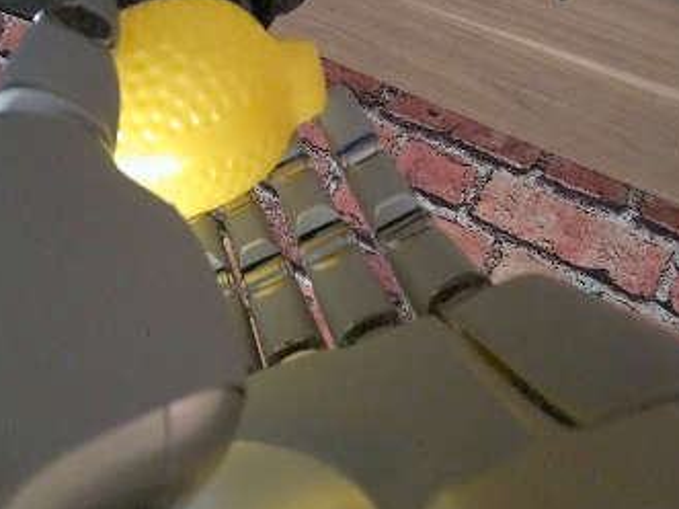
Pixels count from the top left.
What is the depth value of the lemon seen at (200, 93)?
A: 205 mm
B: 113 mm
B: 113 mm
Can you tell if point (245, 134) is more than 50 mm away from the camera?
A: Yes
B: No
A: Yes
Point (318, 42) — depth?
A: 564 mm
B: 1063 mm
A: 564 mm
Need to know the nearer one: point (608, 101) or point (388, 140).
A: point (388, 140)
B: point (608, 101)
B: point (608, 101)
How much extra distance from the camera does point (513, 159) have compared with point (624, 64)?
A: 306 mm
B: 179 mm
B: 179 mm
